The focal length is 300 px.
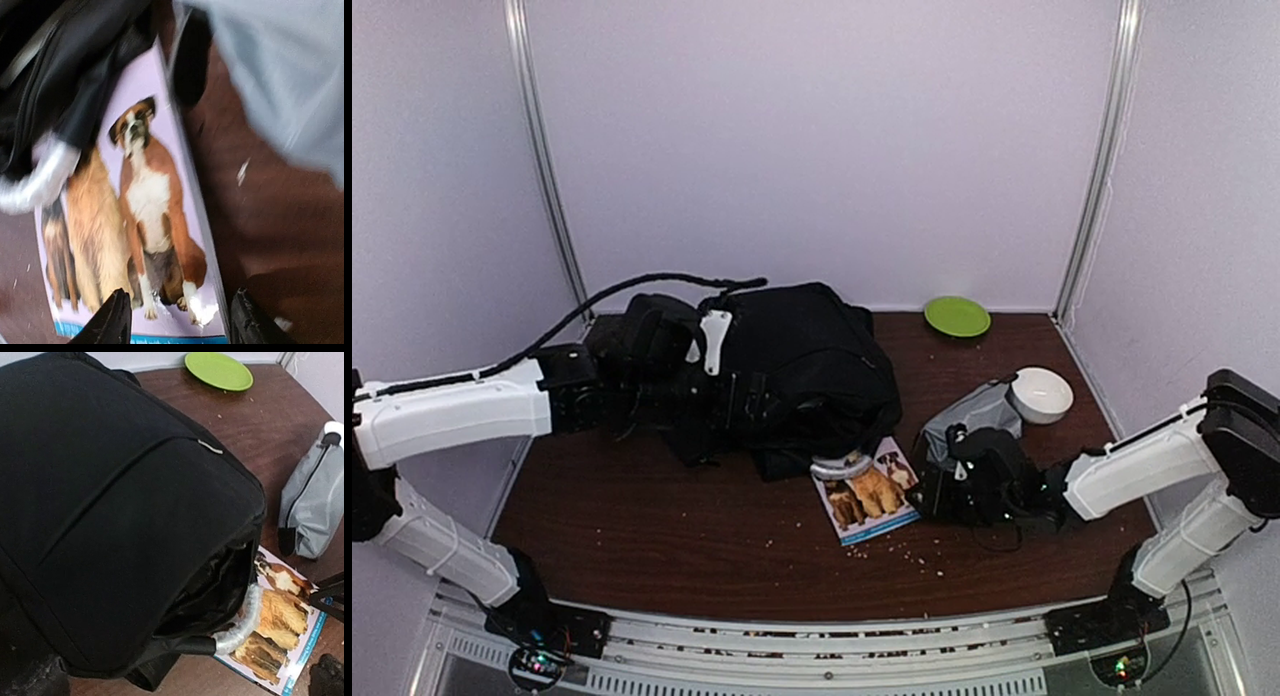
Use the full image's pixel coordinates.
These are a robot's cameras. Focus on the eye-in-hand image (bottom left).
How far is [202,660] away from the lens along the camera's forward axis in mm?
300

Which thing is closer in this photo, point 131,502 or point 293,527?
point 131,502

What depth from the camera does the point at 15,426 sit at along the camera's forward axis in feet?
0.859

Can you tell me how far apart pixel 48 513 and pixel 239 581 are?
20.3cm

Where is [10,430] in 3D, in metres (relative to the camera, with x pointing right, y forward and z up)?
(-0.163, 0.259, 0.093)

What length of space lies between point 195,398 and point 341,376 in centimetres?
42.6

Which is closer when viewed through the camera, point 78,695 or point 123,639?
point 123,639

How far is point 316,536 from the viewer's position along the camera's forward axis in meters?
0.361

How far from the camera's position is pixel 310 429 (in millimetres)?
561

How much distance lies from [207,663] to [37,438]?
0.962 feet

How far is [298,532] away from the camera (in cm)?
36.5

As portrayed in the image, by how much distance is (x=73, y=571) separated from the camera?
0.212 m

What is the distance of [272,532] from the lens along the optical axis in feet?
1.323

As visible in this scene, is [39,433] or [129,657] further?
[39,433]

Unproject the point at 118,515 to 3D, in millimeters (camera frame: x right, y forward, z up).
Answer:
(-42, 231, 7)

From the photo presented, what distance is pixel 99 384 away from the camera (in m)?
0.323

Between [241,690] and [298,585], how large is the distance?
6.26 inches
